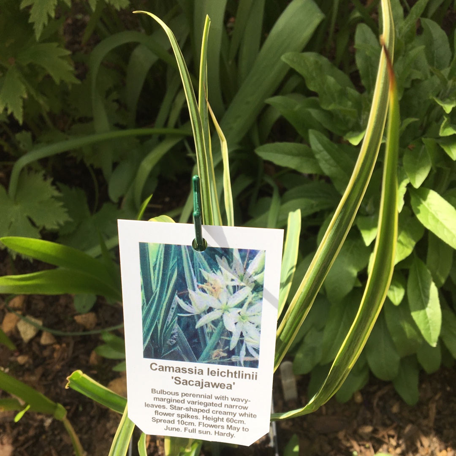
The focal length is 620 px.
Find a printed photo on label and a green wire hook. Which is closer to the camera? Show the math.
Printed photo on label: at (201, 304), depth ≈ 27.6 cm
Green wire hook: at (198, 216), depth ≈ 24.8 cm
Depths: 24.8 < 27.6
Closer to the camera: green wire hook
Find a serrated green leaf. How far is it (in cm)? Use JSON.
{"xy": [424, 301], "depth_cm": 41.0}
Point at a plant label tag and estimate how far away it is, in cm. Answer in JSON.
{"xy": [200, 329], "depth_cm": 28.2}
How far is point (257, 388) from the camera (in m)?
0.291
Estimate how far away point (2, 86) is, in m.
0.416
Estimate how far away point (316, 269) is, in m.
0.270
